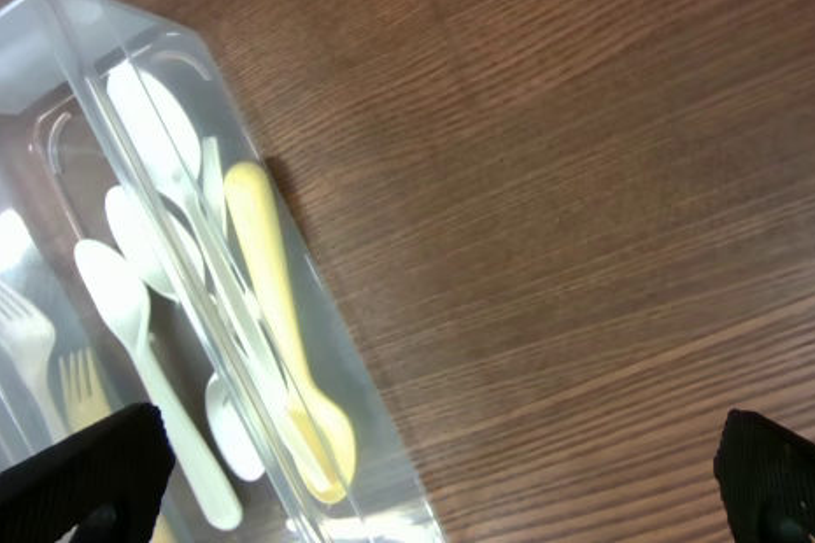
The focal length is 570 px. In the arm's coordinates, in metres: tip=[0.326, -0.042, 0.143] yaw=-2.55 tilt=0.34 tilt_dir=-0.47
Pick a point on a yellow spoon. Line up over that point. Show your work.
Yellow spoon: pixel (249, 193)
Spot straight below the gripper: (504, 259)
Gap right in the picture ≈ -0.109 m
Gap up in the picture ≈ 0.028 m
Picture right, in the arm's axes = (cos(yaw), sin(yaw)) = (cos(-2.55), sin(-2.55)) = (-0.830, -0.558)
Picture up, in the arm's axes = (-sin(yaw), cos(yaw)) = (0.558, -0.830)
Move = gap right × picture right + gap up × picture up = -0.109 × (-0.830, -0.558) + 0.028 × (0.558, -0.830) = (0.106, 0.038) m
Target = tip + move = (0.326, -0.042) + (0.106, 0.038) = (0.432, -0.004) m
Length of the move = √(0.106² + 0.038²) = 0.113 m
Lined up to begin with (within 0.02 m)? 0.113 ≥ 0.02, so no
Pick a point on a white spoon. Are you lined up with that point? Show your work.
White spoon: pixel (114, 286)
Spot straight below the gripper: (504, 259)
Gap right in the picture ≈ -0.182 m
Gap up in the picture ≈ -0.018 m
Picture right, in the arm's axes = (cos(yaw), sin(yaw)) = (cos(-2.55), sin(-2.55)) = (-0.830, -0.558)
Picture up, in the arm's axes = (-sin(yaw), cos(yaw)) = (0.558, -0.830)
Move = gap right × picture right + gap up × picture up = -0.182 × (-0.830, -0.558) + (-0.018) × (0.558, -0.830) = (0.141, 0.116) m
Target = tip + move = (0.326, -0.042) + (0.141, 0.116) = (0.467, 0.074) m
Length of the move = √(0.141² + 0.116²) = 0.183 m
Lined up (within 0.02 m)? 0.183 ≥ 0.02, so no
